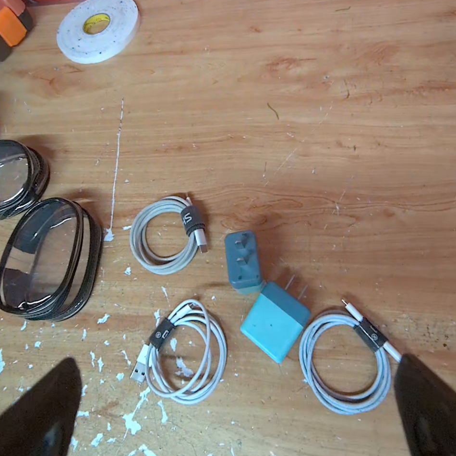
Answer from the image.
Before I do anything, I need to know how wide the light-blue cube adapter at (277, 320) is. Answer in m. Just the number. 0.04
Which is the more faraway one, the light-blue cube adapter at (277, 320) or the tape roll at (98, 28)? tape roll
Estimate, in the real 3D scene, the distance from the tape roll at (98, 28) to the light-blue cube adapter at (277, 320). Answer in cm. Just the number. 46
